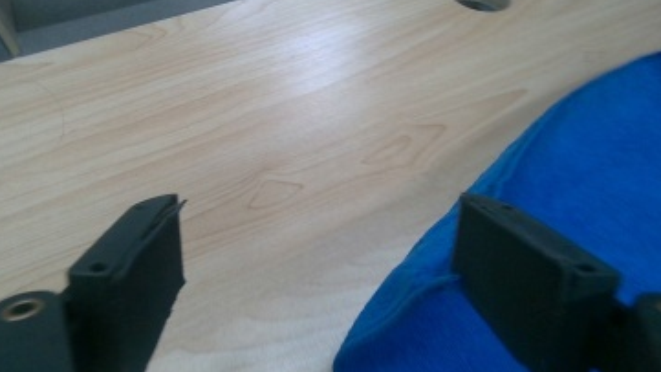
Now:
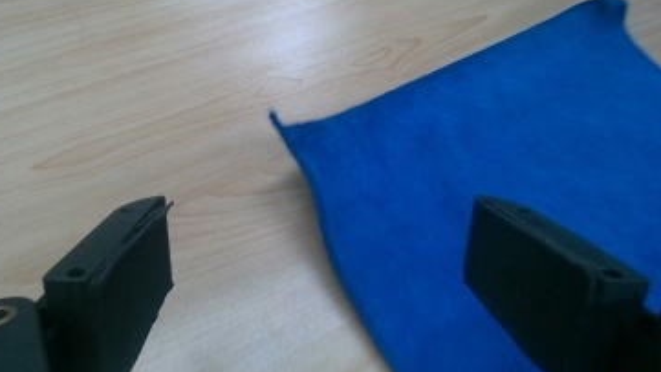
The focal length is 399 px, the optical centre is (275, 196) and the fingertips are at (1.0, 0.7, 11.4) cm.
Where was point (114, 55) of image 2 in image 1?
[94, 156]
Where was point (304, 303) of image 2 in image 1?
out of view
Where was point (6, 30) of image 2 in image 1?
out of view
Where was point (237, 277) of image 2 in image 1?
out of view
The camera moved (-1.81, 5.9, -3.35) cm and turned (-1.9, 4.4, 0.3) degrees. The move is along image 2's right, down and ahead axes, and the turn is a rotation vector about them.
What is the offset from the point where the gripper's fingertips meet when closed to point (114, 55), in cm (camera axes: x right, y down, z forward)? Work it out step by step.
Match in image 1: (94, 156)
Lens distortion: small
With the camera's turn undone = (94, 156) rotated by (1.9, -4.4, -0.3) degrees = (55, 142)
Parallax in y = 142 - 55 = 87 px
Pixels from centre = 142 - 196 = -54 px
Depth = (focal length × move down - pixels from centre × move ahead) / parallax = (399 × 5.9 - (-54) × (-3.35)) / 87 = (2354.1 - 180.9) / 87 = 2173.2 / 87 = 25.0 cm
Right of the camera = (x - centre x) × depth / focal length = (114 - 275) × 25.0 / 399 = -10.1 cm
Down from the camera = (y - centre y) × depth / focal length = (55 - 196) × 25.0 / 399 = -8.8 cm
From the fingertips = (right, down, depth) - fingertips = (-10.1, -8.8, 25.0) - (1.0, 0.7, 11.4) = (-11.1, -9.5, 13.6) cm
Between the fingers? no
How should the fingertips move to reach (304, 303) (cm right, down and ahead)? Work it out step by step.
Match in image 1: out of view, so can't triangulate
Depth by eye ≈ 17.0 cm
Right of the camera = (x - centre x) × depth / focal length = (304 - 275) × 17.0 / 399 = 1.2 cm
Down from the camera = (y - centre y) × depth / focal length = (303 - 196) × 17.0 / 399 = 4.6 cm
From the fingertips = (right, down, depth) - fingertips = (1.2, 4.6, 17.0) - (1.0, 0.7, 11.4) = (0.2, 3.9, 5.6) cm
Between the fingers? no
